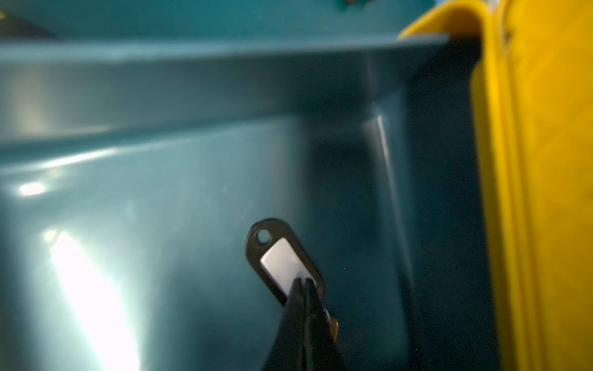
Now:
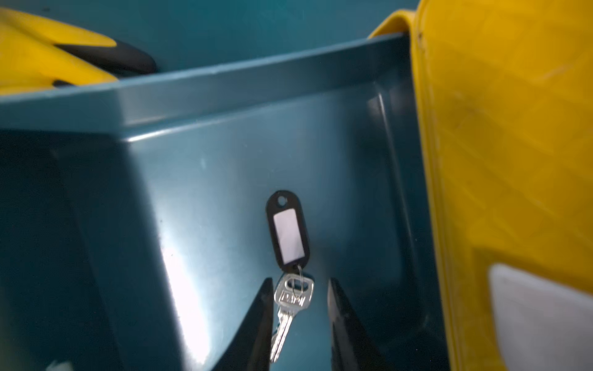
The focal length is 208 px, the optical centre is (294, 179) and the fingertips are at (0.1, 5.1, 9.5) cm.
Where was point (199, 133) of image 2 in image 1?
[130, 161]
